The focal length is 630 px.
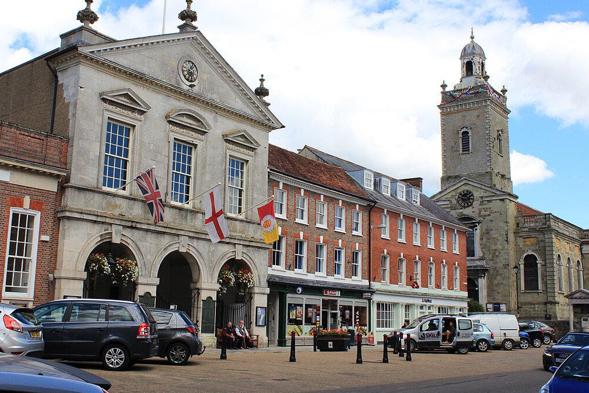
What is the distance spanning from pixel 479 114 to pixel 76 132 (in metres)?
54.9

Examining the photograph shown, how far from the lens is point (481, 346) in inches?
1341

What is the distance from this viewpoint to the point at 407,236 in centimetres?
4557

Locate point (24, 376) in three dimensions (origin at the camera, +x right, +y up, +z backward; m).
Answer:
(-1.36, -0.91, -3.17)

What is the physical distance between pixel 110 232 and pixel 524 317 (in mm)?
51386

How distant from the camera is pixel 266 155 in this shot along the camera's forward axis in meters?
32.3

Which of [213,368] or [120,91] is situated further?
[120,91]

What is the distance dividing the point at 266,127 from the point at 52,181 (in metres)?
12.4

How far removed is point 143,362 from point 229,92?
15.3 metres

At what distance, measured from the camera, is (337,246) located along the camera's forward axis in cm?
3874

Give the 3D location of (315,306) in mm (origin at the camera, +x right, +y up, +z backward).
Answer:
(1214, -6296, -36112)

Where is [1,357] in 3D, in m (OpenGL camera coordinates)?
(-1.71, -0.93, -3.66)

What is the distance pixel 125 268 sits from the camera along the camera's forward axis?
24362 millimetres

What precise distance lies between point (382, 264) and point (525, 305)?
2837cm

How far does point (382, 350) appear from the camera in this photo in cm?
3405

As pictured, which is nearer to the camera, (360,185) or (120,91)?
(120,91)

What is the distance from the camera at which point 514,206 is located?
67.5 m

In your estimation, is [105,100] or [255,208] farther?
[255,208]

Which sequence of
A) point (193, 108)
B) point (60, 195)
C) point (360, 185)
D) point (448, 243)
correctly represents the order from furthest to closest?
point (448, 243)
point (360, 185)
point (193, 108)
point (60, 195)

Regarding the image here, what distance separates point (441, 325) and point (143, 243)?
1559 centimetres

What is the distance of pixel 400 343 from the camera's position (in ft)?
91.7

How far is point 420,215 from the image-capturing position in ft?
153

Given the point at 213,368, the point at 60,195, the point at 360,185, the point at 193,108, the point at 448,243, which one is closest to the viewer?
the point at 213,368
